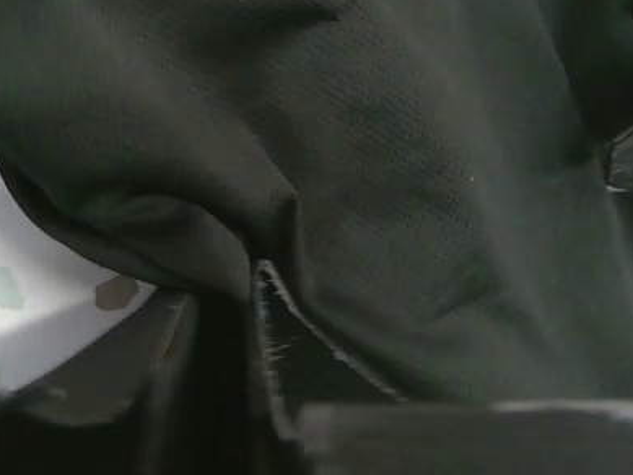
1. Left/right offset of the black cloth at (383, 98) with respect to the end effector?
The lateral move that lines the hand up with the black cloth at (383, 98) is 4.0 centimeters right.
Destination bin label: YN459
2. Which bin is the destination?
Bin YN459
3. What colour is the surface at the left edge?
It is white, with a brown spot and a pale green spot.
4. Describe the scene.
A dark, creased fabric fills most of the view. At the left is a patch of white surface with a brown spot and a pale green spot. Blurry dark parts, likely the gripper, show along the bottom edge.
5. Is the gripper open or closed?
I can't tell for certain, because the dark parts at the bottom edge are blurry and partly cut off.
